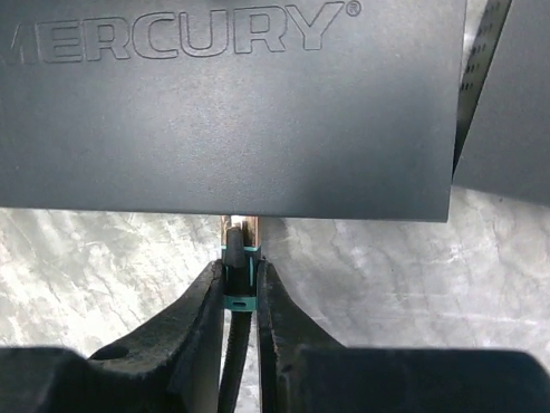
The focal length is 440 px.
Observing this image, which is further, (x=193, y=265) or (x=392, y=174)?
(x=193, y=265)

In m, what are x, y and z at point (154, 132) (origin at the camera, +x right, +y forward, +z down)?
(-0.035, 0.126, -0.021)

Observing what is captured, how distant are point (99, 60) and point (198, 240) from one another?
0.07m

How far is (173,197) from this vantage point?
0.13m

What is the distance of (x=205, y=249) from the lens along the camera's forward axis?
0.16m

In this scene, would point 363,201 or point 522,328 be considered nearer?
point 363,201

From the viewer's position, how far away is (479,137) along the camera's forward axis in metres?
0.11

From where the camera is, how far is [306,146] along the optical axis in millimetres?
120

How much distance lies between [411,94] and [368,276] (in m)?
0.07

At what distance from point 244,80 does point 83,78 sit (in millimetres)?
49

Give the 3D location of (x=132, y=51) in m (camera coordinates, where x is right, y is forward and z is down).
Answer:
(-0.040, 0.122, -0.043)

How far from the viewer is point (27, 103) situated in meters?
0.13

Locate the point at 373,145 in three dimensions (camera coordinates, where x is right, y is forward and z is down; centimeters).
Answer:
(2.6, 11.6, -1.6)

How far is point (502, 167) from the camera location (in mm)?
113

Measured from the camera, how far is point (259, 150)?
0.402ft

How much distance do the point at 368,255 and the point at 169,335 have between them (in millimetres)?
87

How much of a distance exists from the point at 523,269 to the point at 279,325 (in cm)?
9.6

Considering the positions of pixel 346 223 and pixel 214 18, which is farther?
pixel 346 223

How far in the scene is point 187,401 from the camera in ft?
0.24

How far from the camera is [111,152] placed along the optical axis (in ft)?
0.43

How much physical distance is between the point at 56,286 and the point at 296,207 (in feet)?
0.38
